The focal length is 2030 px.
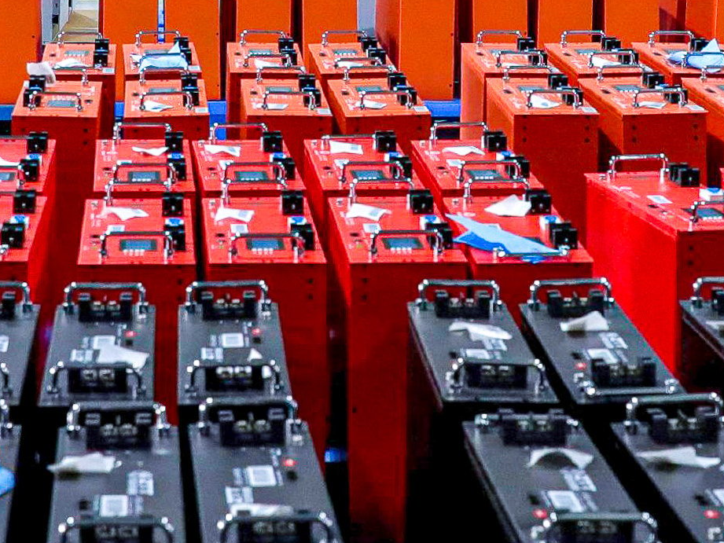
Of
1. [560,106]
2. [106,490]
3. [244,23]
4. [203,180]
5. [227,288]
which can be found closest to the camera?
[106,490]

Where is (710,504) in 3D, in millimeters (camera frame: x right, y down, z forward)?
(528, 354, 3096)

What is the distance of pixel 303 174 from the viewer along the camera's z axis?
6.56 metres

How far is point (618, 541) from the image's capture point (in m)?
2.93

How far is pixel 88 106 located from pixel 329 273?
1.93 metres

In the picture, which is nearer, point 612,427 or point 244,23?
point 612,427

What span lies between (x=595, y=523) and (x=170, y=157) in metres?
3.11

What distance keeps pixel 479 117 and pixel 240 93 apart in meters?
1.05

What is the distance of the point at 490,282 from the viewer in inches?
174

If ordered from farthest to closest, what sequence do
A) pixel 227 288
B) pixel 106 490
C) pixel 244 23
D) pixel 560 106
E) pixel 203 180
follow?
pixel 244 23 > pixel 560 106 > pixel 203 180 > pixel 227 288 > pixel 106 490

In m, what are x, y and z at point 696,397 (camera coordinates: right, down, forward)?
(0.57, 0.22, 3.50)

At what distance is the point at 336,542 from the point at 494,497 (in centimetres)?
28

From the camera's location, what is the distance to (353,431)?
4.73 m

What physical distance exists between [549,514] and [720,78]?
4523 millimetres

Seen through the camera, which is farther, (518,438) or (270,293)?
(270,293)

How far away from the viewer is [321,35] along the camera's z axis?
915 cm

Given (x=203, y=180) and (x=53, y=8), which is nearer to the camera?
(x=203, y=180)

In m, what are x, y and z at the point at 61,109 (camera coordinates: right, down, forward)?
(-0.96, -0.52, 6.48)

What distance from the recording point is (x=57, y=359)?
380 centimetres

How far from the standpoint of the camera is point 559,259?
479 centimetres

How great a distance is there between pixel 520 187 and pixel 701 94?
179 cm

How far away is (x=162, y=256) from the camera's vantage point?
15.8ft

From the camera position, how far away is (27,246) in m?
4.78
